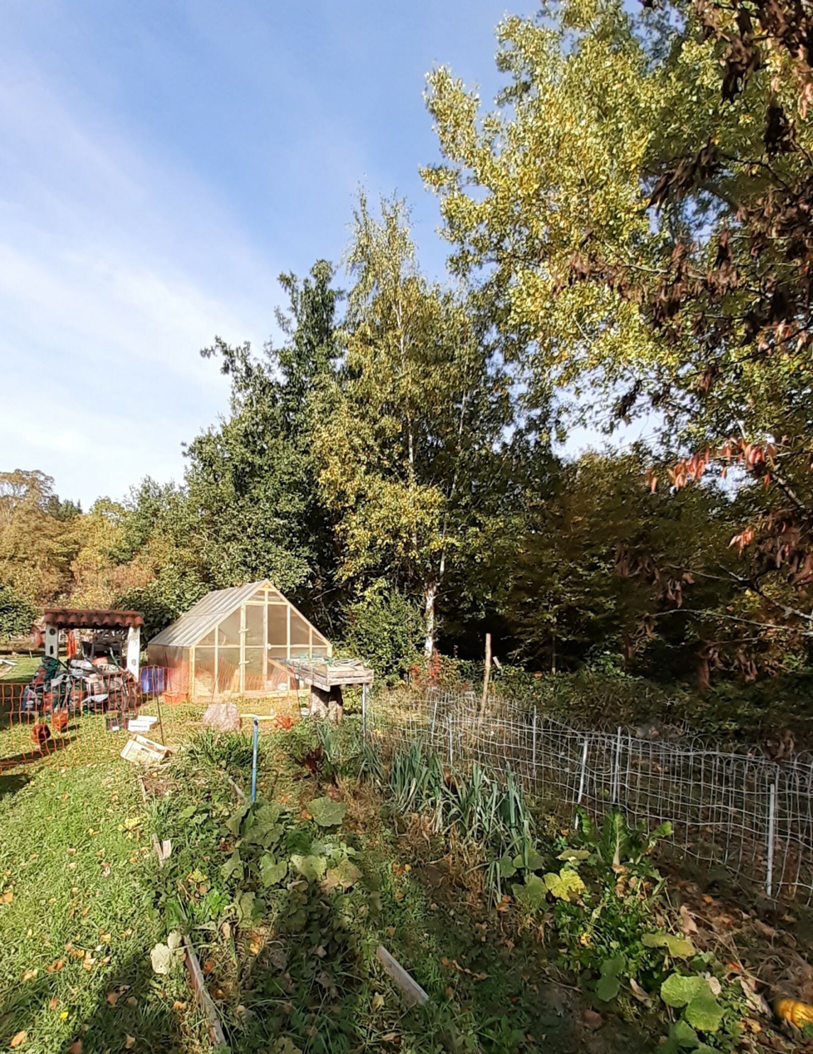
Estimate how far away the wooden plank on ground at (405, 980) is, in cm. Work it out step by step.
Endpoints: (377, 947), (424, 1006)
True size: about 37.0 cm
Size in the image = sqrt((424 - 377)^2 + (1006 - 947)^2) = 75 px
Focal length: about 580 px
Depth = focal length * true size / size in the image = 580 * 37.0 / 75 = 286.1 cm
